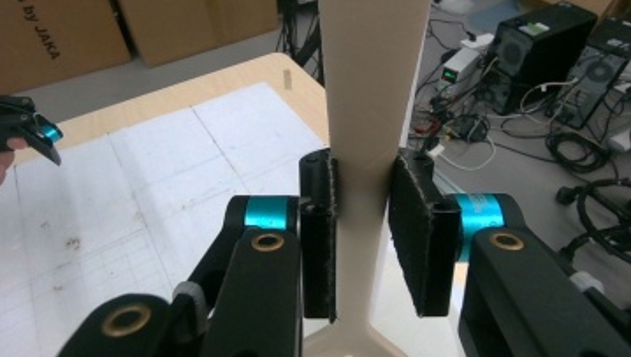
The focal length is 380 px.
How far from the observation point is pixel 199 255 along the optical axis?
434 millimetres

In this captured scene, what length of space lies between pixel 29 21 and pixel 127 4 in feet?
1.25

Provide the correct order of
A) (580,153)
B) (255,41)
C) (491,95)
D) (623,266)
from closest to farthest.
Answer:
(623,266), (580,153), (491,95), (255,41)

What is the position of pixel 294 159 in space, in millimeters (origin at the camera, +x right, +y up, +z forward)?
(-29, 27, 534)

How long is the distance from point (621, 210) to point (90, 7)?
212.5cm

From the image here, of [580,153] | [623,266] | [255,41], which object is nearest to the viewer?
[623,266]

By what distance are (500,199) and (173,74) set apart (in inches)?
76.43

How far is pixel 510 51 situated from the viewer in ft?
4.62

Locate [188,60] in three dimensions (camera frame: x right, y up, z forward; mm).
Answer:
(-632, 591, 1902)

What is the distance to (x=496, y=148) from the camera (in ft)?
4.83

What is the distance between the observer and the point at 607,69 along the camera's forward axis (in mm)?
1313

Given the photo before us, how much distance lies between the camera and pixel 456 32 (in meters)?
2.05

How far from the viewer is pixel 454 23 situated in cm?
211.9

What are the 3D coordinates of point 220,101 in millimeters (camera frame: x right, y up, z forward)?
(-155, 127, 626)

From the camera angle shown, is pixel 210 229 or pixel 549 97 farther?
pixel 549 97

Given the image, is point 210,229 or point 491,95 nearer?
point 210,229

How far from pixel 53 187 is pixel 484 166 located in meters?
1.33

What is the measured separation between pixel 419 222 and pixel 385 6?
4.4 centimetres

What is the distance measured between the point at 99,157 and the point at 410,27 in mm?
573

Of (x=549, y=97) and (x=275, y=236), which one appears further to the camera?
(x=549, y=97)

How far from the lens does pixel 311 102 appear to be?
25.05 inches

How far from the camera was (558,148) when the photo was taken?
143.2 cm

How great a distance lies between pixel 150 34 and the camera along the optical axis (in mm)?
1757
